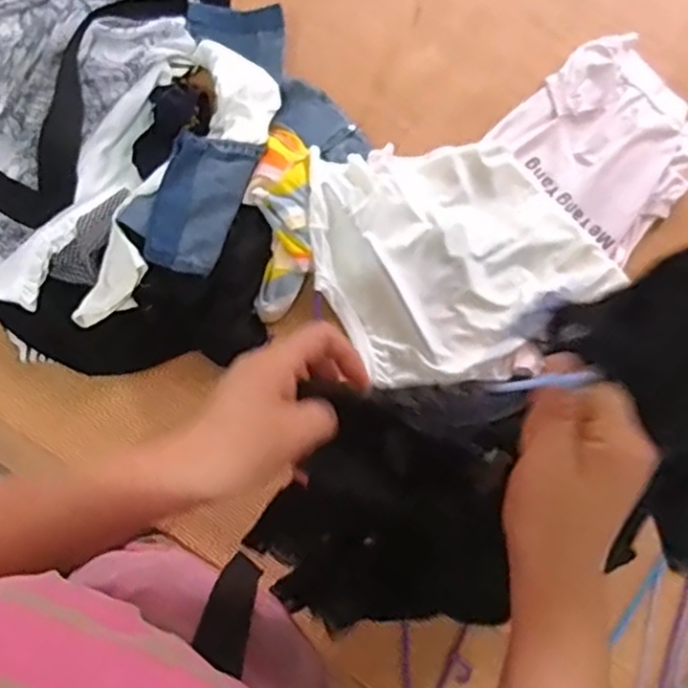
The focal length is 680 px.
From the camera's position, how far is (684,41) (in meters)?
1.091

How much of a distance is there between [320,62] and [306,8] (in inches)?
3.87

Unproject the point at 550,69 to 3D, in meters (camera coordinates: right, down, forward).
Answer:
(0.316, -0.425, 1.054)

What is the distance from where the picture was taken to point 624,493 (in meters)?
0.351

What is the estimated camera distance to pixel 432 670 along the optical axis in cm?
84.1

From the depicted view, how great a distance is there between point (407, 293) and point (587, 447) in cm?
60.5

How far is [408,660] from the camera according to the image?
33.33 inches

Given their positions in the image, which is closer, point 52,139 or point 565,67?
point 52,139

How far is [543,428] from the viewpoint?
34.9 cm

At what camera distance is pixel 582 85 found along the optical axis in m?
1.037

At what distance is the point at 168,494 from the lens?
361 mm

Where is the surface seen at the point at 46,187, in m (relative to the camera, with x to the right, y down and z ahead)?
(-0.403, -0.213, 0.874)

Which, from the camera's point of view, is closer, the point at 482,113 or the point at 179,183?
the point at 179,183

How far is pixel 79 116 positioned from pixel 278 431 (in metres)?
0.698

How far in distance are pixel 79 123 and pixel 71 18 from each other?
15.5cm

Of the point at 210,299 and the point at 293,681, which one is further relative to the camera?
the point at 210,299

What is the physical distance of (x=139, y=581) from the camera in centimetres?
42.4

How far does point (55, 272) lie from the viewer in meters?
0.867

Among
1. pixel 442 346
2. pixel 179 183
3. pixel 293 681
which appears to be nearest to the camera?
pixel 293 681

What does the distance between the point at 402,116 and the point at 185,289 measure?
1.419ft

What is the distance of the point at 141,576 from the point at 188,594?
3.4cm

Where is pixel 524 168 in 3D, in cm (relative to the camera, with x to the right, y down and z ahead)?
(26.1, -25.7, 100.3)

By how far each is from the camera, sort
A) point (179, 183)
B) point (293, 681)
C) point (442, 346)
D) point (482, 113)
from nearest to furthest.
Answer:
point (293, 681), point (179, 183), point (442, 346), point (482, 113)
